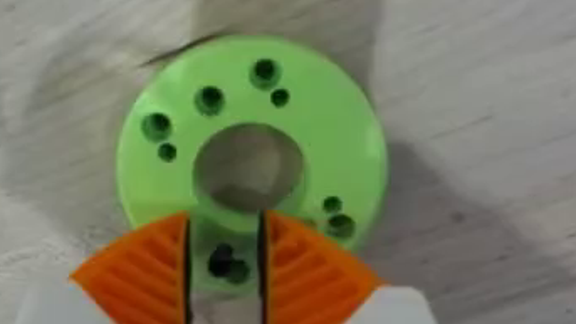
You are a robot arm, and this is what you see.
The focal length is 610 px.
far object the point at (256, 74) vs the point at (553, 225): The point at (553, 225)
the point at (429, 62) observed depth: 0.21 m
distance from camera to the point at (403, 51): 0.21 m
camera-to-point at (29, 259) distance: 0.23 m
measured depth of the point at (5, 299): 0.23 m
